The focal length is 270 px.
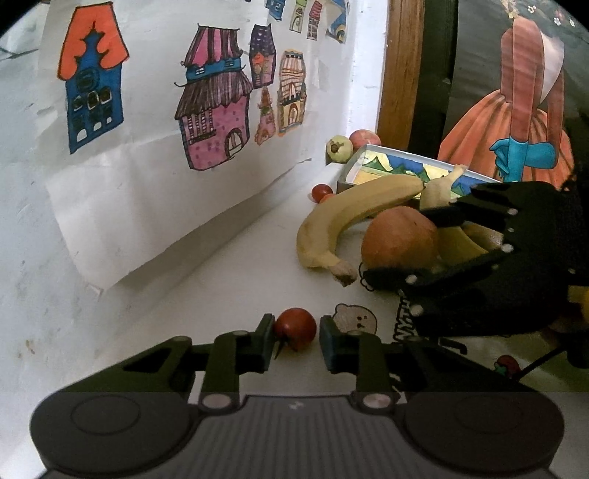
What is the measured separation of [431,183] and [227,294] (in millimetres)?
225

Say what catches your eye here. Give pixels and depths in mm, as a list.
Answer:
- cartoon sticker (355,318): 187 mm
- desk (228,258): 231 mm

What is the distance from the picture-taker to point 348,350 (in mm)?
100

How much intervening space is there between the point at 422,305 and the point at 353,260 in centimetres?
11.2

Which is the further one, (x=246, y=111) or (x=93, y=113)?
(x=246, y=111)

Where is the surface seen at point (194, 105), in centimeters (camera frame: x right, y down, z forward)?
(-7.1, -10.4, 15.9)

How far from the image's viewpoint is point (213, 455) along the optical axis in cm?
4.0

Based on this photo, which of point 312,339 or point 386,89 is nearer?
point 312,339

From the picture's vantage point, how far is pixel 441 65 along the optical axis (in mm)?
554

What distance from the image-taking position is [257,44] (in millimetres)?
178

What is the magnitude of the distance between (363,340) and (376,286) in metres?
0.105

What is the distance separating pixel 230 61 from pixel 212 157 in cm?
8.0

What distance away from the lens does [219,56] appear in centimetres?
15.7

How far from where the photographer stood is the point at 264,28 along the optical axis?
17.7 cm

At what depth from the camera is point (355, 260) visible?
244 millimetres

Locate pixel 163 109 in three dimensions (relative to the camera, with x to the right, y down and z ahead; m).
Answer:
(-0.083, -0.091, 0.138)

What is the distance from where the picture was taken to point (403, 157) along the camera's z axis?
482mm

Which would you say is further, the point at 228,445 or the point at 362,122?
the point at 362,122
